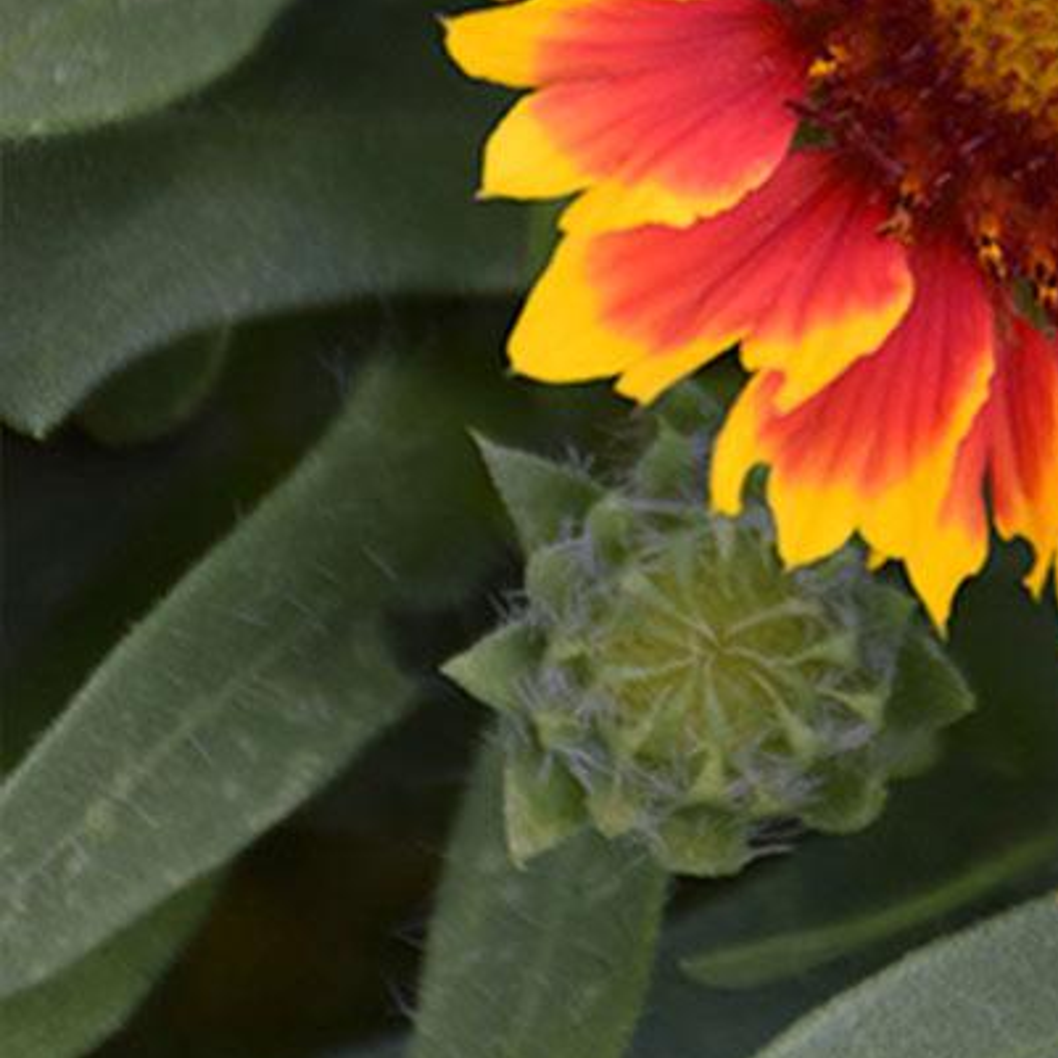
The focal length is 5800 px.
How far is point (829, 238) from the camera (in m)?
0.292
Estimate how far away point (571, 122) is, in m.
0.277
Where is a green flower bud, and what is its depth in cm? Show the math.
Pixel: (695, 671)
Opposite edges: (521, 602), (927, 761)
Apparent size = sqrt((927 - 521)^2 + (761 - 602)^2) = 436 px
Physical size: about 2.3 cm
Distance from the camera = focal length * physical size / apparent size = 5800 * 2.3 / 436 = 30.6 cm
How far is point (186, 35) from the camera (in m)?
0.317
